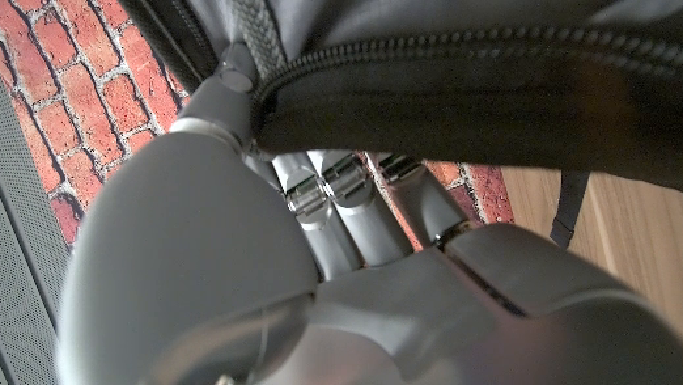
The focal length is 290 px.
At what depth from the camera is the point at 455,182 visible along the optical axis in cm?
52.5

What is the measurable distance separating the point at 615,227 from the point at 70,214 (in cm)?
82.6

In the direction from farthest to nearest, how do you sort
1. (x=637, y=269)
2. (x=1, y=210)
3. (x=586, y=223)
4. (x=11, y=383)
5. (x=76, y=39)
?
1. (x=1, y=210)
2. (x=11, y=383)
3. (x=76, y=39)
4. (x=586, y=223)
5. (x=637, y=269)

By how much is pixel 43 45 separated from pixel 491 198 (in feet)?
2.763

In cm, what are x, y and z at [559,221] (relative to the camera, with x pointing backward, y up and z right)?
(-41.5, -3.6, 28.0)

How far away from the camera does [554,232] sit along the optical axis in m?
0.430

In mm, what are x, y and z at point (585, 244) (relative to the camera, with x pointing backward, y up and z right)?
(-389, -58, 292)

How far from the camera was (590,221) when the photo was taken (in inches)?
14.53

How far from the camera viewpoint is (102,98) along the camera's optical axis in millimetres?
497

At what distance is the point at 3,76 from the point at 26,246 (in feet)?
2.872

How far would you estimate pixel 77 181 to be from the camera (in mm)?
504

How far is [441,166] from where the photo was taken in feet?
1.711

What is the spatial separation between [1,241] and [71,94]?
3.002 feet

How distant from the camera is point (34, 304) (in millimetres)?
974

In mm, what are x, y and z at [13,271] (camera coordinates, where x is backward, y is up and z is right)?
(-937, -268, -1208)

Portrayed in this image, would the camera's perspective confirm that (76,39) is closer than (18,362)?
Yes

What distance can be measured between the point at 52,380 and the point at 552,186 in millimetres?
1599

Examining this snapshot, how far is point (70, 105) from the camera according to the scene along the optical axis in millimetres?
494

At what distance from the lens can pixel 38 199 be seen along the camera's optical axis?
1.090 m

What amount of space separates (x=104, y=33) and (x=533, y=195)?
29.57 inches

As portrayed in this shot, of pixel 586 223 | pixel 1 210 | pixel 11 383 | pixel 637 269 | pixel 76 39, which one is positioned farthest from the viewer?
pixel 1 210

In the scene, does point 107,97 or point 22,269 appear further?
point 22,269

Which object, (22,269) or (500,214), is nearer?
(500,214)
